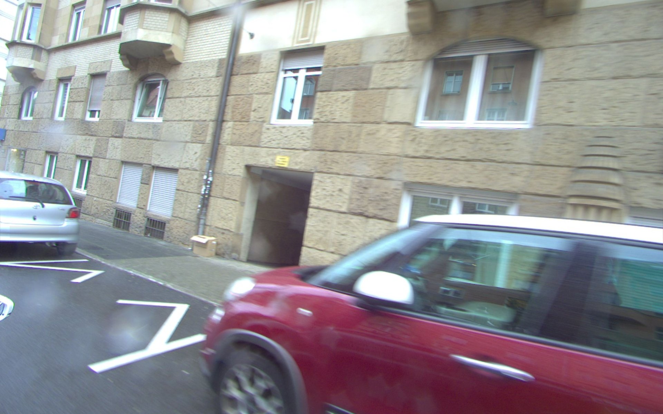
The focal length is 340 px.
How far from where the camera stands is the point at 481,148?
5.86m

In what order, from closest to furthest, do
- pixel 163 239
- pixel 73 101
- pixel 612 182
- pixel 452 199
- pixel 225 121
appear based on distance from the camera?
pixel 612 182 → pixel 452 199 → pixel 225 121 → pixel 163 239 → pixel 73 101

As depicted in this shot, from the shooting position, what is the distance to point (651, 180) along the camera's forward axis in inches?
185

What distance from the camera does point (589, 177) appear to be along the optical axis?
4.93 meters

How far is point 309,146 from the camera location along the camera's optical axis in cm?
771

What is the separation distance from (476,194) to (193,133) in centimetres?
788

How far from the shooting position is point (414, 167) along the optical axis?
21.2 feet

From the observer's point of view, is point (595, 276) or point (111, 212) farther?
point (111, 212)

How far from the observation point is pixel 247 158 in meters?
8.72

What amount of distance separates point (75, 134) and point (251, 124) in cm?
971

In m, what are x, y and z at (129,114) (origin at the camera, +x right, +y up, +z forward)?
(-7.09, 3.43, 11.86)

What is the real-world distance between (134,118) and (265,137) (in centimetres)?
652

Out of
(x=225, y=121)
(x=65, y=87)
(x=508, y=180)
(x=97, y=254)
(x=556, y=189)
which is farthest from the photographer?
(x=65, y=87)

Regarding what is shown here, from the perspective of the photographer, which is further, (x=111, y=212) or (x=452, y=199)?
(x=111, y=212)

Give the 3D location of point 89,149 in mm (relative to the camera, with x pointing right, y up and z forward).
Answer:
(-9300, 2439, 13011)

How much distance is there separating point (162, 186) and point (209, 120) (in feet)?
8.86

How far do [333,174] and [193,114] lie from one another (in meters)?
5.27

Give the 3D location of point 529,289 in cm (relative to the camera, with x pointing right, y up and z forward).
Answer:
(153, -55, 266)

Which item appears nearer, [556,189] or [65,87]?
[556,189]

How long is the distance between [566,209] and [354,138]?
3949 mm

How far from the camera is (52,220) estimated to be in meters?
6.40

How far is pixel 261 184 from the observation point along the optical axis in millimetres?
9946

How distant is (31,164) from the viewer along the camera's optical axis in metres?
15.7
